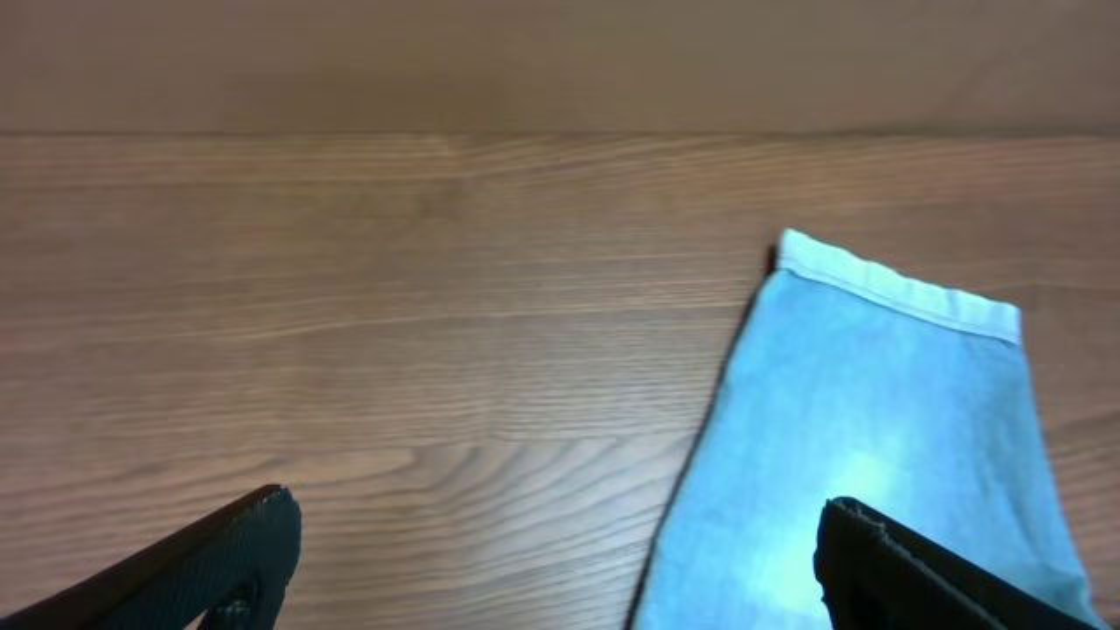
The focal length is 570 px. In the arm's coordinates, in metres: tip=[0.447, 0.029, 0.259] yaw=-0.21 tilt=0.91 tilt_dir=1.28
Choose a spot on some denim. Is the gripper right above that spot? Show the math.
Denim: at (872, 410)
Spot straight below the gripper: (514, 567)
Offset right in the picture ≈ 0.246 m
Offset up in the picture ≈ 0.103 m
Picture right, in the arm's axes = (cos(yaw), sin(yaw)) = (cos(-0.21), sin(-0.21)) = (0.978, -0.208)
Picture up, in the arm's axes = (-sin(yaw), cos(yaw)) = (0.208, 0.978)
Move = offset right × picture right + offset up × picture up = 0.246 × (0.978, -0.208) + 0.103 × (0.208, 0.978) = (0.262, 0.050) m
Goal = tip + move = (0.447, 0.029) + (0.262, 0.050) = (0.709, 0.079) m
Distance to move = √(0.262² + 0.050²) = 0.267 m
Lined up (within 0.02 m)? 0.267 ≥ 0.02, so no
